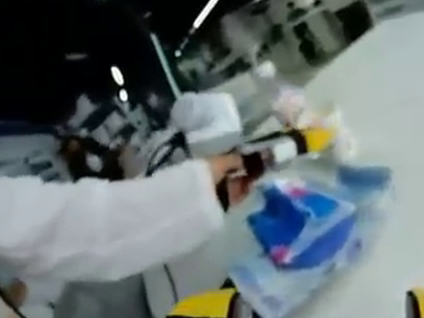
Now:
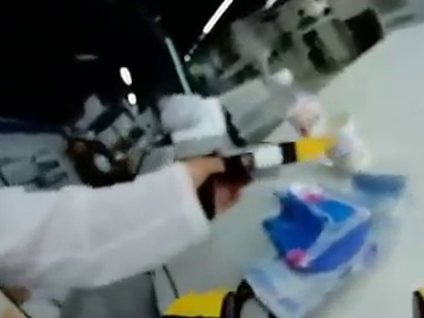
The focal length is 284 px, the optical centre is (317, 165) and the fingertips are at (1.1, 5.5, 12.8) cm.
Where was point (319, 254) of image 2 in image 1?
[302, 250]
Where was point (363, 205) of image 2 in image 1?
[347, 198]
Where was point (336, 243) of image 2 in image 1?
[319, 239]
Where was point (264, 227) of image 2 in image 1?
[249, 223]
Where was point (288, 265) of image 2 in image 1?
[272, 262]
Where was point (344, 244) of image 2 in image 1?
[327, 240]
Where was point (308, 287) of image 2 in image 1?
[292, 285]
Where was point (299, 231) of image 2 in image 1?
[282, 227]
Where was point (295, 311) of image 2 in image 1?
[278, 309]
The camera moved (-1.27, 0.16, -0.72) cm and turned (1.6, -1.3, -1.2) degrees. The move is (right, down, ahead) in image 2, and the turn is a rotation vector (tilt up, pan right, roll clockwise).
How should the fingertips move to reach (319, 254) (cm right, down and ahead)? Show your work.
In image 1: (302, 250)
Lens distortion: small
With the camera's turn undone = (302, 250) rotated by (-1.6, 1.3, 1.2) degrees = (306, 258)
Parallax in x = 306 - 319 = -13 px
Pixels from centre = 306 - 317 = -11 px
Depth = (focal length · move right - pixels from centre · move ahead) / parallax = (284 · (-1.27) - (-11) · (-0.72)) / (-13) = (-360.68 - 7.92) / (-13) = -368.6 / (-13) = 28.4 cm
Right of the camera ≈ 0.2 cm
Down from the camera ≈ 9.2 cm
From the fingertips = (right, down, depth) - fingertips = (0.2, 9.2, 28.4) - (1.1, 5.5, 12.8) = (-0.9, 3.7, 15.6) cm
Would the fingertips close on that exact spot? no
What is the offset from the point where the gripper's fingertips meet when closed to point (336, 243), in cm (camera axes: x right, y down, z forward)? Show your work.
In image 1: (319, 239)
Lens distortion: too large to triangulate
Estimated depth ≈ 29.3 cm
Right of the camera ≈ 2.1 cm
Down from the camera ≈ 8.3 cm
From the fingertips = (right, down, depth) - fingertips = (2.1, 8.3, 29.3) - (1.1, 5.5, 12.8) = (1.0, 2.8, 16.5) cm
Would the fingertips close on that exact spot? no
